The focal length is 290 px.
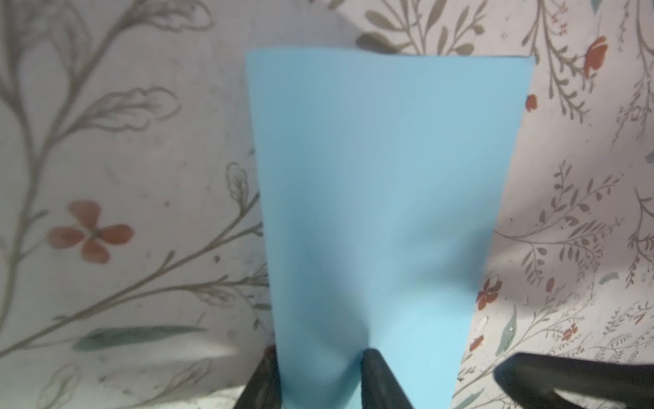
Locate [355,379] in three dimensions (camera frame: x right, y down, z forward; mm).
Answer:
(10, 61, 107)

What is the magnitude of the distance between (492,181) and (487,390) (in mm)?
132

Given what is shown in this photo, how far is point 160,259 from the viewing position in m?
0.070

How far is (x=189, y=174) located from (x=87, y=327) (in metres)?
0.044

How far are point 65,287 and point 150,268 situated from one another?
0.68 inches

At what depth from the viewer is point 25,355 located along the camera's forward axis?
6.6 cm

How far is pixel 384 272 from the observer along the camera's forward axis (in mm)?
97

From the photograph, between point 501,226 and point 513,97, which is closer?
point 513,97

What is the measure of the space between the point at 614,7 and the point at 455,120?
0.227 feet

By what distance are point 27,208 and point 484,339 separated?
0.178 m

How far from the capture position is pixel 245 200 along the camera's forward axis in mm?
73

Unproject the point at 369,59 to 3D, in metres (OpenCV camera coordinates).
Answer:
(0.010, -0.034, 0.071)

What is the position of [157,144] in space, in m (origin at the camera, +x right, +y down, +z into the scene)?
(-0.036, -0.012, 0.061)

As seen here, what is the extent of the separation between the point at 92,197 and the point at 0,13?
32 mm

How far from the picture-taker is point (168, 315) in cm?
7.6

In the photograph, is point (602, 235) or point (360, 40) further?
point (602, 235)

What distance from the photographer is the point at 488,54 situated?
85 millimetres

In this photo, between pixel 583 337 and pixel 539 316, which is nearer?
pixel 539 316

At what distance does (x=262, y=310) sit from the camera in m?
0.087

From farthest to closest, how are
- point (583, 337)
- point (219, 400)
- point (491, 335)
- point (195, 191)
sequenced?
point (583, 337) → point (491, 335) → point (219, 400) → point (195, 191)

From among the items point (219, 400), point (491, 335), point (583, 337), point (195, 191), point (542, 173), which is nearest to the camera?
point (195, 191)

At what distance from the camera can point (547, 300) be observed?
0.156 metres

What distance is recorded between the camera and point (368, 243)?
0.089 metres
